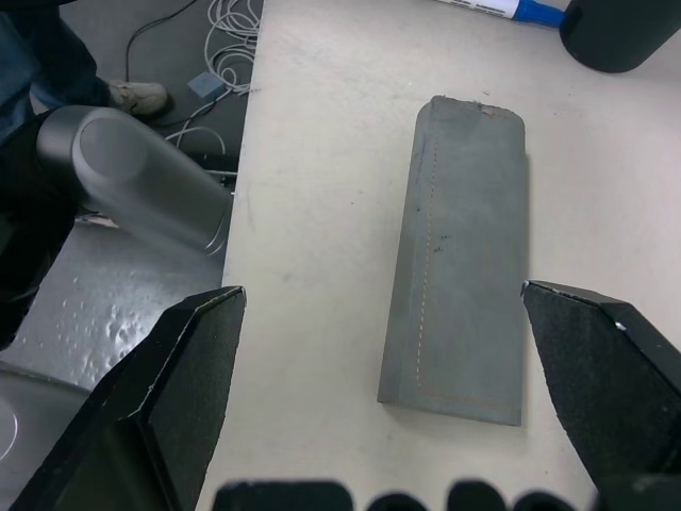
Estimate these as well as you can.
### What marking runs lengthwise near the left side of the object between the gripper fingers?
A thin, light tan line that looks like stitching runs along it.

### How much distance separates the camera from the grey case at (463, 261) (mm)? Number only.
191

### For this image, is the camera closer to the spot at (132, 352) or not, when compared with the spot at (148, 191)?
yes

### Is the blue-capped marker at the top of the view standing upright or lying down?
Lying down

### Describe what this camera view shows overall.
A black two-fingered gripper is over a pale tabletop, with a long grey case-like object lying between its fingers. A marker and a dark, rounded object sit near the top edge. To the left, beyond the table, are a grey floor with tangled cables, part of a person's leg and shoe, and smooth grey machine-like parts.

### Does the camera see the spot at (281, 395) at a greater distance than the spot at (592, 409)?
yes

